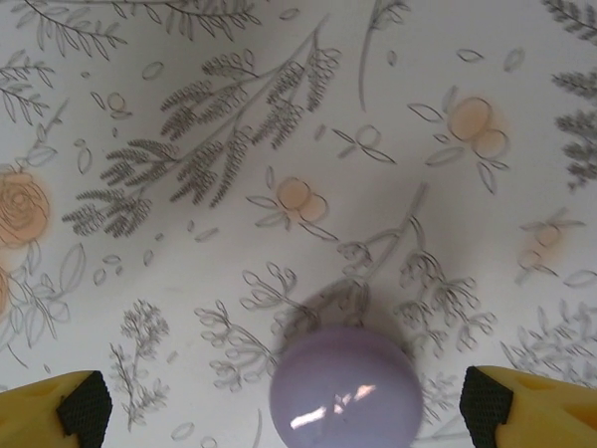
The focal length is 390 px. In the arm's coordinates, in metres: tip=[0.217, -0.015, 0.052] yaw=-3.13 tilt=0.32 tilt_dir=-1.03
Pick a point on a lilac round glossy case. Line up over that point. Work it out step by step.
Lilac round glossy case: pixel (346, 399)
Spot straight below the gripper: (304, 321)
Offset right in the picture ~ 0.015 m
Offset up in the picture ~ -0.018 m
Picture right, in the arm's axes = (cos(yaw), sin(yaw)) = (cos(-3.13), sin(-3.13)) = (-1.000, -0.012)
Picture up, in the arm's axes = (-sin(yaw), cos(yaw)) = (0.012, -1.000)
Move = offset right * picture right + offset up * picture up = 0.015 * (-1.000, -0.012) + (-0.018) * (0.012, -1.000) = (-0.015, 0.018) m
New position = tip + move = (0.217, -0.015) + (-0.015, 0.018) = (0.202, 0.003) m
Length of the move = sqrt((-0.015)**2 + 0.018**2) = 0.023 m
Lined up before moving (within 0.02 m)? 0.023 >= 0.02, so no
